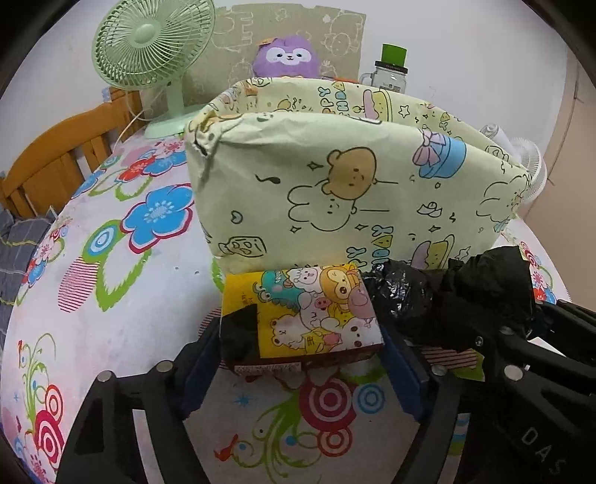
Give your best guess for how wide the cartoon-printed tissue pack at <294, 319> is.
5.1cm
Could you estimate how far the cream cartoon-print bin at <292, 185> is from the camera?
8.1cm
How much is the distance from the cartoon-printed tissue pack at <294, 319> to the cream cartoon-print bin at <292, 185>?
5.9cm
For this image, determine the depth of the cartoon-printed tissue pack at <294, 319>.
10.2cm
